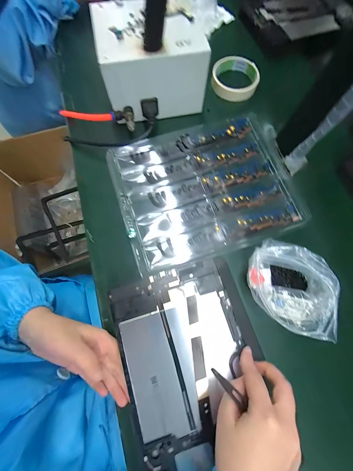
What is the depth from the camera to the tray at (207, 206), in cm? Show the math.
Edges: (122, 215), (285, 167)
True span across the line of sight ≈ 27.9 cm
Apparent span = √((285 − 122)² + (215 − 167)²) = 170 px
Focal length ≈ 210 px
Distance from the camera = focal length × true span / apparent span = 210 × 27.9 / 170 = 34.5 cm
